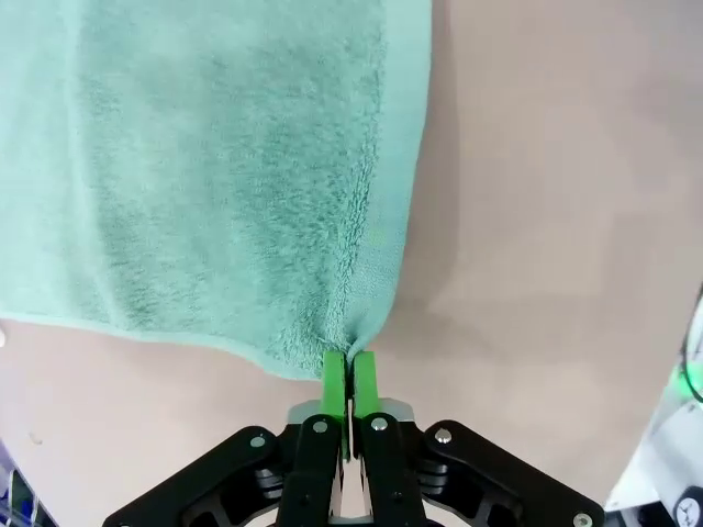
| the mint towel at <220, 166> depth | 0.16 m |
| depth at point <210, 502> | 0.08 m |
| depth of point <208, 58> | 0.14 m |
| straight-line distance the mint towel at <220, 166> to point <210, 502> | 0.13 m |
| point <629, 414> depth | 0.18 m |
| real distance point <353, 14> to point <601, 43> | 0.10 m |
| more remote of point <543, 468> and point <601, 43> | point <543, 468> |
